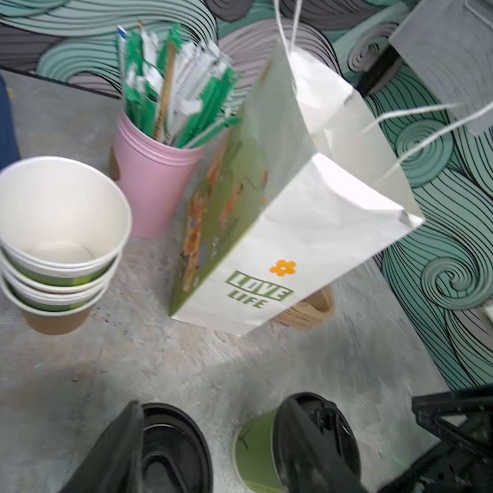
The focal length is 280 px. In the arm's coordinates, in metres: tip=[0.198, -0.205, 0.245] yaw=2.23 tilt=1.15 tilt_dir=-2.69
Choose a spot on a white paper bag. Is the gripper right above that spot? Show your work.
White paper bag: at (293, 239)
Spot straight below the gripper: (106, 454)
Gap right in the picture: about 0.098 m
Gap up in the picture: about 0.135 m
Picture right, in the arm's axes = (cos(yaw), sin(yaw)) = (cos(2.23), sin(2.23)) = (-0.612, 0.790)
Picture up, in the arm's axes = (-sin(yaw), cos(yaw)) = (-0.790, -0.612)
Move = gap right * picture right + gap up * picture up = 0.098 * (-0.612, 0.790) + 0.135 * (-0.790, -0.612) = (-0.167, -0.005) m
New position = tip + move = (0.198, -0.205) + (-0.167, -0.005) = (0.031, -0.210) m
Length of the move = sqrt((-0.167)^2 + (-0.005)^2) = 0.167 m
Lined up (within 0.02 m)? 0.167 >= 0.02, so no
